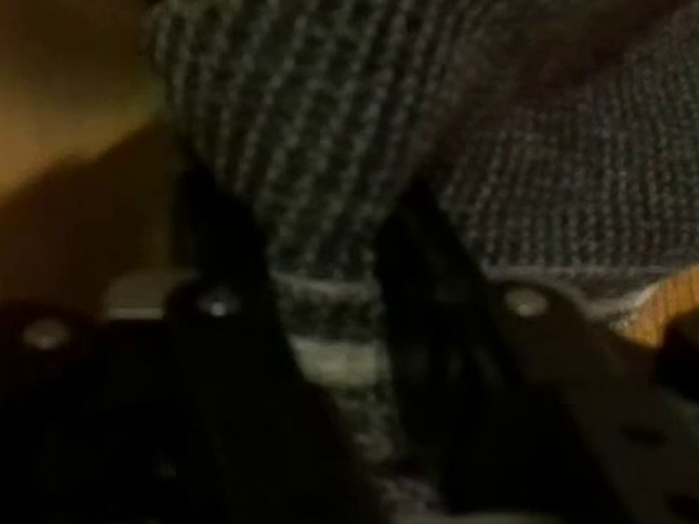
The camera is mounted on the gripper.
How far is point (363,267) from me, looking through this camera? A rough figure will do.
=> 16 centimetres
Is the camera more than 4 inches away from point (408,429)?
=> Yes
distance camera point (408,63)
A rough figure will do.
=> 15 centimetres
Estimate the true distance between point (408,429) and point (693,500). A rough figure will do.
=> 6 centimetres
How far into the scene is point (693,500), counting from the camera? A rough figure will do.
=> 10 centimetres
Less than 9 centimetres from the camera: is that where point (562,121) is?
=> No
